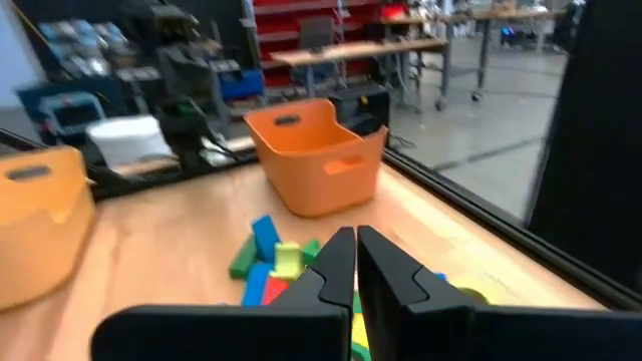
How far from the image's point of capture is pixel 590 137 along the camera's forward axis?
1234mm

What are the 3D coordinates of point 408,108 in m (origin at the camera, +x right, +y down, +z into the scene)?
(0.990, -0.846, 3.751)

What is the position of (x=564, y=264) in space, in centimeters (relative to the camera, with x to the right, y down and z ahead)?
(27.2, 9.3, 36.3)

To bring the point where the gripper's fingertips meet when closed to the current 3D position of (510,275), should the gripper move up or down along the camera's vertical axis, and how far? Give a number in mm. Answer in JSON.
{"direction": "down", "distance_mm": 90}

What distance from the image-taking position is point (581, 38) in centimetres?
122.0

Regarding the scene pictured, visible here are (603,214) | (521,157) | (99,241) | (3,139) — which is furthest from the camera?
(521,157)

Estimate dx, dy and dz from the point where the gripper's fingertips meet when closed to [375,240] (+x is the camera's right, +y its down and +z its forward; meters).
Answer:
(0.004, -0.002, -0.018)

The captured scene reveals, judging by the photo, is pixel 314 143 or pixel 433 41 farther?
pixel 433 41

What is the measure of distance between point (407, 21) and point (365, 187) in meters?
3.911

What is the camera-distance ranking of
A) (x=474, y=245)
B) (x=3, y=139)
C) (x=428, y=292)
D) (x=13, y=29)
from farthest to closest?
(x=13, y=29) > (x=3, y=139) > (x=474, y=245) > (x=428, y=292)

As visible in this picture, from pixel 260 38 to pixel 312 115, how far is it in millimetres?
3683

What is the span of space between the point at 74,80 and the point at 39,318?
256.0 centimetres

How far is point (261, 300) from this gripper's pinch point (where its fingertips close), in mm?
273

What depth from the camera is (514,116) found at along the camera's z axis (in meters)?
3.166

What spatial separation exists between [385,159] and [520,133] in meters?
2.654

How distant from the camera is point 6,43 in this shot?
3.563m

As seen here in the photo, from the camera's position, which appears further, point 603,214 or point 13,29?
point 13,29

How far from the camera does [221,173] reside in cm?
70.0

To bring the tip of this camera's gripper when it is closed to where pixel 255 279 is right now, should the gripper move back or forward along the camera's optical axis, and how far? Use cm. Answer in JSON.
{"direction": "forward", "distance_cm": 27.6}

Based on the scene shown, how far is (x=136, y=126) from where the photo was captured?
2.052m

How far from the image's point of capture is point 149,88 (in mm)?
457

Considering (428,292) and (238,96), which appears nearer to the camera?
(428,292)

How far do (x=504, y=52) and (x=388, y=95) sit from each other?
3487mm

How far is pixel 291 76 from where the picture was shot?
3.905 metres

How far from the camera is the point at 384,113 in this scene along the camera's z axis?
2627mm

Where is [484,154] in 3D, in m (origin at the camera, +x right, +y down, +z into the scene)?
(1.246, -0.210, 2.505)

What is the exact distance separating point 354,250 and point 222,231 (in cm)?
46.0
